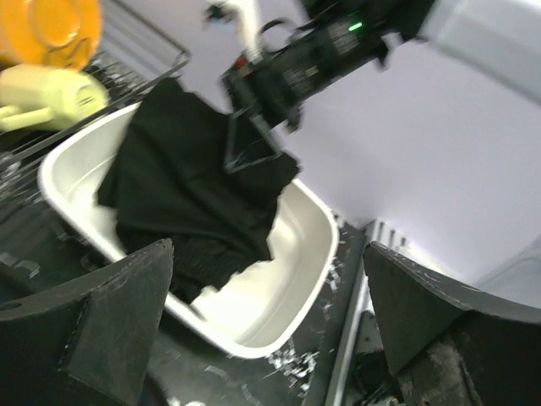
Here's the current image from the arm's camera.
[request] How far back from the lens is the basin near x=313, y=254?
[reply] 51.6 cm, roughly.
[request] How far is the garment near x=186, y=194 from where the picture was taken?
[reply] Estimated at 44.4 cm.
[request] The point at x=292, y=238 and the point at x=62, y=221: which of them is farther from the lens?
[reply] The point at x=292, y=238 is further away.
